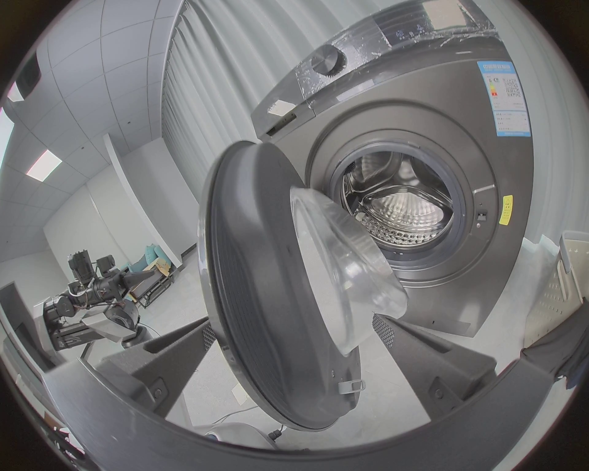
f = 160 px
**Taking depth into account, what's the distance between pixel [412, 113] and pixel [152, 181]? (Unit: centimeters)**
414.1 cm

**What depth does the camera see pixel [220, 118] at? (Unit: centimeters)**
122.0 cm

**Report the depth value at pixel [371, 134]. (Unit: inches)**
9.9 in

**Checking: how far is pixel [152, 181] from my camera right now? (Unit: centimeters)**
258.6 cm

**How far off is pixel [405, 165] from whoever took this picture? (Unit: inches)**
17.9 in

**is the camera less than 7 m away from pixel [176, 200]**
Yes

